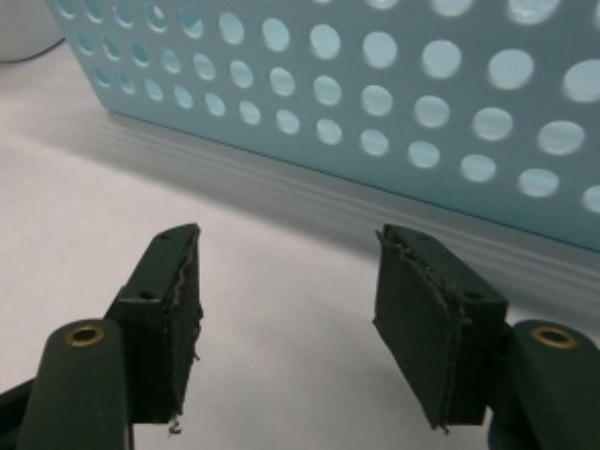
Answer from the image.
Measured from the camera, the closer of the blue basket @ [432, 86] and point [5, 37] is the blue basket @ [432, 86].
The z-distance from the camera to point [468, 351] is 7.0 cm.
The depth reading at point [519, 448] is 6.3 cm.
